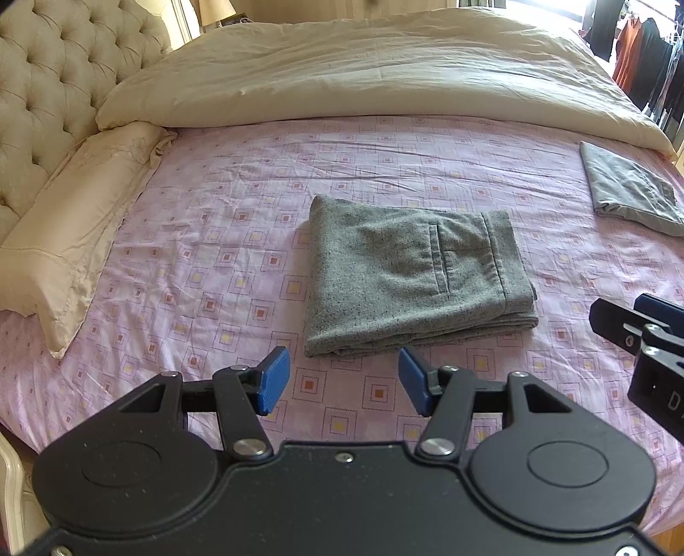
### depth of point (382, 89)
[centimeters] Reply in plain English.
From the lens, point (382, 89) is about 65.0 cm away.

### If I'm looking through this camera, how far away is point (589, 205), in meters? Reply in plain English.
In camera coordinates, point (589, 205) has a depth of 0.469 m.

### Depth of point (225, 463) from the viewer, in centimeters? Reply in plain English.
The range from the camera to point (225, 463) is 5.6 cm.

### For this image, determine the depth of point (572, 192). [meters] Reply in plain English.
The depth of point (572, 192) is 0.490 m.

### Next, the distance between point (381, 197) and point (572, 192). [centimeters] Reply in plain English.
The segment joining point (381, 197) and point (572, 192) has a length of 38.8 cm.

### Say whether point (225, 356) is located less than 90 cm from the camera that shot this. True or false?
True

